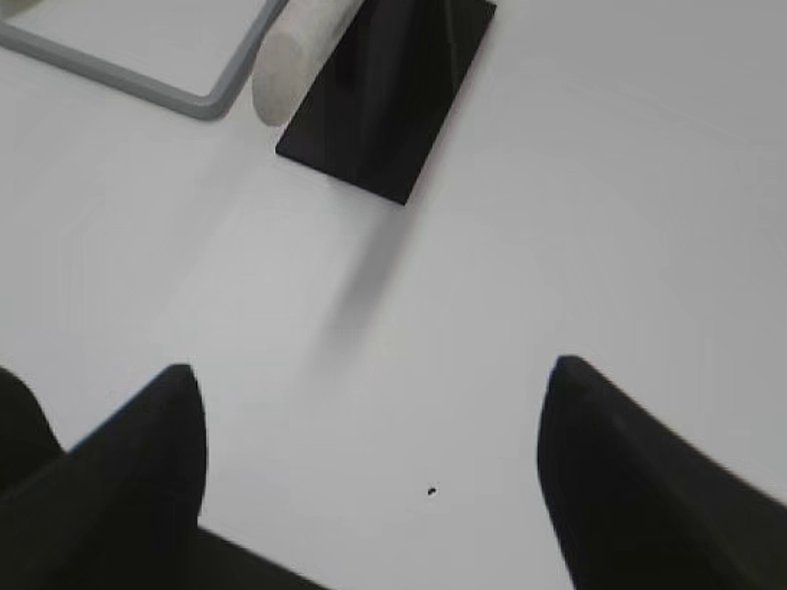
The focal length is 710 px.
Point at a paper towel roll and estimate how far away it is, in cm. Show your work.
Location: (317, 31)
Edge pixels: (284, 10), (338, 43)
Span in pixels = sqrt((338 - 284)^2 + (43 - 10)^2) = 63 px
Actual span: about 2.1 cm
Depth = focal length * actual span / span in pixels = 710 * 2.1 / 63 = 23.7 cm
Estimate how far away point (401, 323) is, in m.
0.35
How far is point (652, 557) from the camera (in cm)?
8.0
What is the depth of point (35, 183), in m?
0.37
